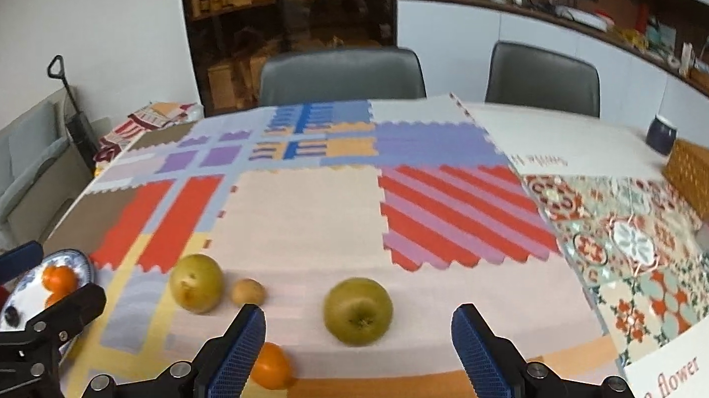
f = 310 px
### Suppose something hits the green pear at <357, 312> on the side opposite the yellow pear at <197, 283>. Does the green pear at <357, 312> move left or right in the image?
Left

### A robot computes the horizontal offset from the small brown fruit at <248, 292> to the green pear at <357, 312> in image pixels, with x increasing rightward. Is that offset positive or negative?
Positive

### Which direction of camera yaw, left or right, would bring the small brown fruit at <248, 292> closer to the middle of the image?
Left

